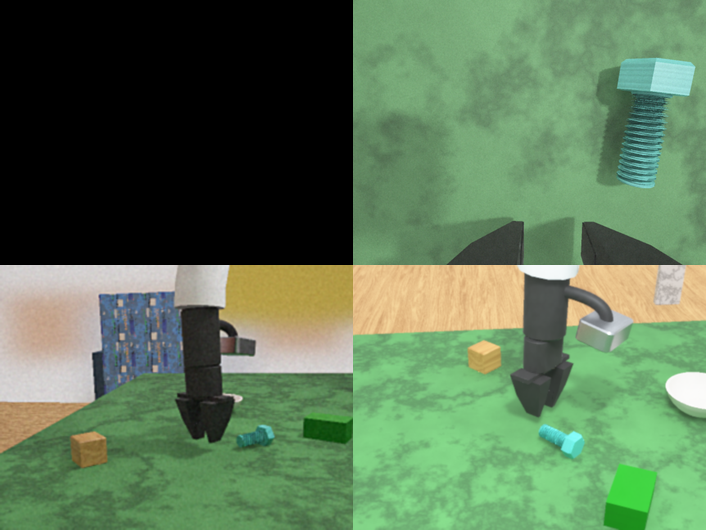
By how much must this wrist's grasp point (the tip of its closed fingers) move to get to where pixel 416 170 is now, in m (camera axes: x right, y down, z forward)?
(-0.062, -0.029, 0.004)

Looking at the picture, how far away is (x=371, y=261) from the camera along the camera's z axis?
0.406 feet

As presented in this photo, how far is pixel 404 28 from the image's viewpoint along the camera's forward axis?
0.107 m

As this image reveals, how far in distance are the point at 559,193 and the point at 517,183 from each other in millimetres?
21

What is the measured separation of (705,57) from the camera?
115 mm

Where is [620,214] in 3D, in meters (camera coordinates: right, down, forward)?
(0.045, 0.040, 0.126)

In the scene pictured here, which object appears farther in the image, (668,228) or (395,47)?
(668,228)

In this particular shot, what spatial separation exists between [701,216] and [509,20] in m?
0.130

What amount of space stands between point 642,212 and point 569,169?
4.3cm

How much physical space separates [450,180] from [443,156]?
1.1cm

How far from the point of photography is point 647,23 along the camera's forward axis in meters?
0.111

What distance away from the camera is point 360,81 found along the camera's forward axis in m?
0.110

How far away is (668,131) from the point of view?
120 millimetres

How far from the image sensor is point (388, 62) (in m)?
0.109

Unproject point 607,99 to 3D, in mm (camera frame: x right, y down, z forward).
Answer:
(35, -15, 116)

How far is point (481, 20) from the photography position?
0.108m

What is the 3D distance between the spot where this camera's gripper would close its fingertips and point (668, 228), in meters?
0.061

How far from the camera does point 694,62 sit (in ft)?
0.377

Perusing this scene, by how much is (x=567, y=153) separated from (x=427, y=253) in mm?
83

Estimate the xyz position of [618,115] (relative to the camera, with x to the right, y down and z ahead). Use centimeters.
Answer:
(4.0, -0.8, 11.7)

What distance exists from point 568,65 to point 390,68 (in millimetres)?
76

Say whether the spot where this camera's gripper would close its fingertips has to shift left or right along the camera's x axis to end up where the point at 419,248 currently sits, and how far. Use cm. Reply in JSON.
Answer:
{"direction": "left", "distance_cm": 6.3}
